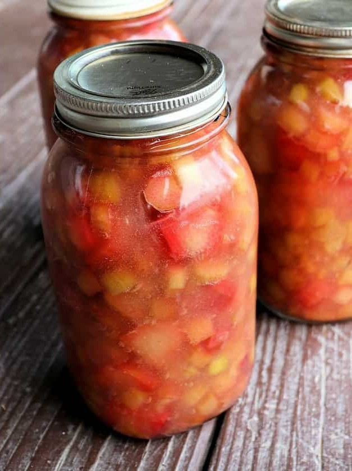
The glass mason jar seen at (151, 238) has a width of 9.2 centimetres.
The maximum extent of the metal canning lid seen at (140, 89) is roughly 7.3 centimetres.
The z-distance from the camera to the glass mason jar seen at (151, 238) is 42.9 centimetres.
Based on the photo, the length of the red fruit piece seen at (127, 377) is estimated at 2.9 centimetres.
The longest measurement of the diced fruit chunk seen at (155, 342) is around 2.7 centimetres.
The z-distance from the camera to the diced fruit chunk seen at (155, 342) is 45.4 centimetres.
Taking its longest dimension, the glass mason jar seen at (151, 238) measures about 17.4 centimetres.
